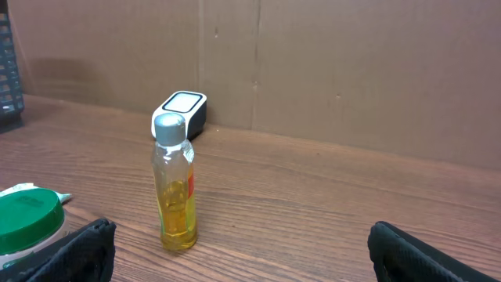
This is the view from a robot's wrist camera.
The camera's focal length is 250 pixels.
Scanning the photo from right to left, which object comes up first: the green-lidded jar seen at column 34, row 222 or the silver cap seen at column 169, row 121? Format: JSON -> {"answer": "the silver cap"}
Which border of the image, right or left, is nearer to the green-lidded jar? Format: JSON -> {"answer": "left"}
If one arm comes in from the left edge of the photo and another from the right, which arm is nearer to the silver cap seen at column 169, row 121, left or right? Format: JSON -> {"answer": "left"}
To move the bottle seen at column 173, row 156 closer to the middle of the picture, which way would it have to go, left or right? Format: JSON -> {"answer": "right"}
